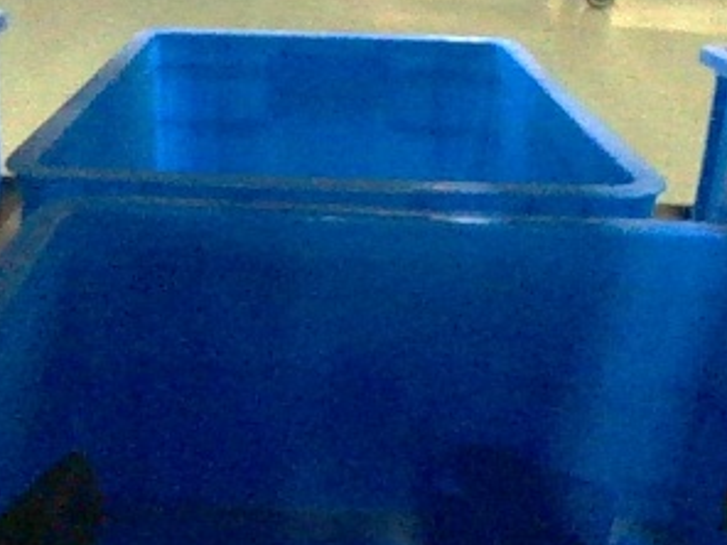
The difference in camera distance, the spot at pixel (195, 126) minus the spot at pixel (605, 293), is 0.42 m.
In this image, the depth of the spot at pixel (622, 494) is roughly 0.49 m.
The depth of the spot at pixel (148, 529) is 0.47 m.
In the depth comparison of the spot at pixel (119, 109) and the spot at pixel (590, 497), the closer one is the spot at pixel (590, 497).
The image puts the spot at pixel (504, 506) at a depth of 0.44 m.
